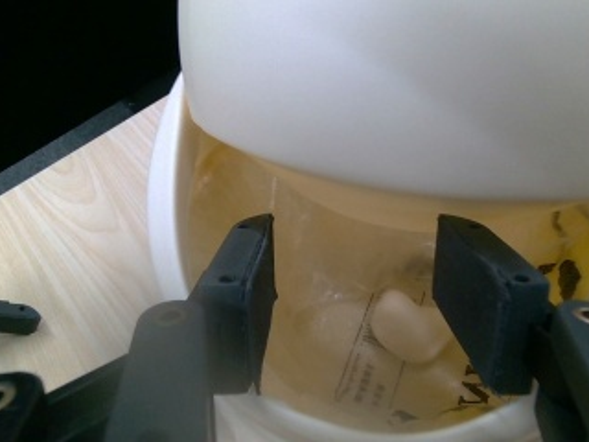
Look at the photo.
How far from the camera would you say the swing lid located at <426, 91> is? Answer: It's roughly 5.9 cm from the lens.
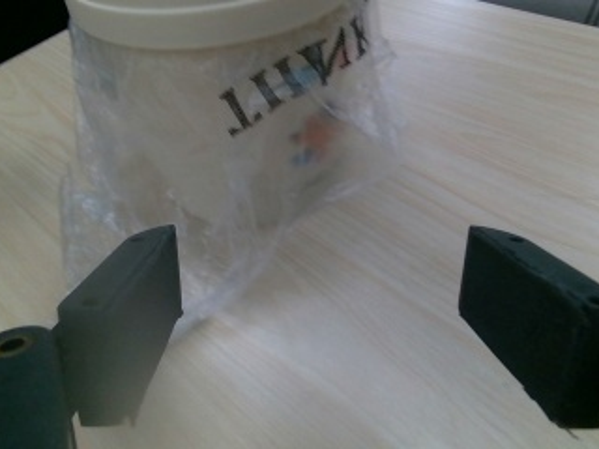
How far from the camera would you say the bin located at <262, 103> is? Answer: It's roughly 16.0 cm from the lens.
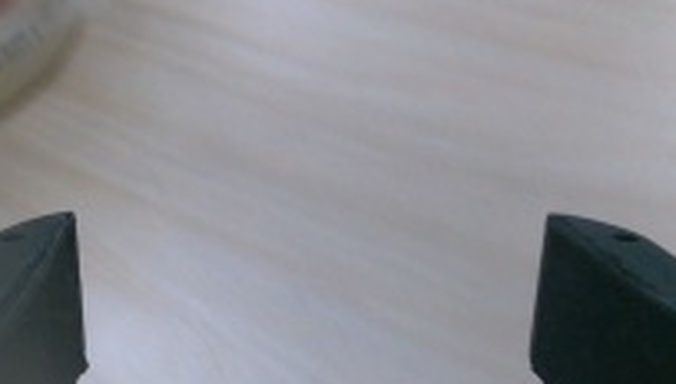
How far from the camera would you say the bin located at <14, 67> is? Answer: It's roughly 25.0 cm from the lens.
